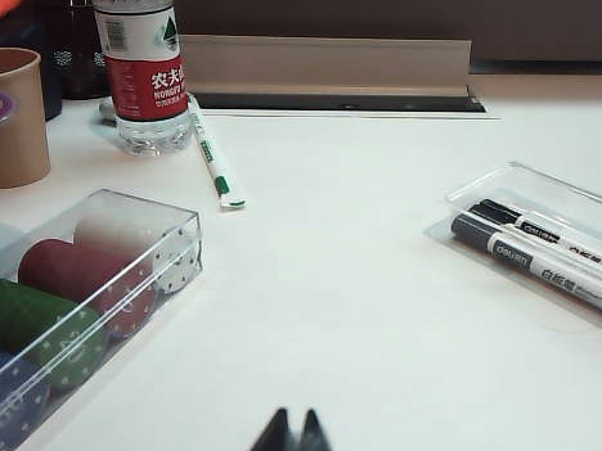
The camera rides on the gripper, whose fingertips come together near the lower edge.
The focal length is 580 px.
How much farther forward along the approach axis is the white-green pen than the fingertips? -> 324 mm.
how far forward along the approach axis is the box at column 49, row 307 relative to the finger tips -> 156 mm.
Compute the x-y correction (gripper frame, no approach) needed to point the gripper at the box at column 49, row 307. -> Left by 137 mm / down by 104 mm.
